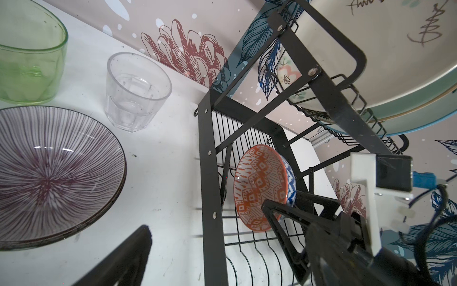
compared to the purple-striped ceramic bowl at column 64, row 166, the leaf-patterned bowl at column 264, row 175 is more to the right in this shot.
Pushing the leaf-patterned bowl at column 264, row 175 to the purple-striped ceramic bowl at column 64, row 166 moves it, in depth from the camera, closer
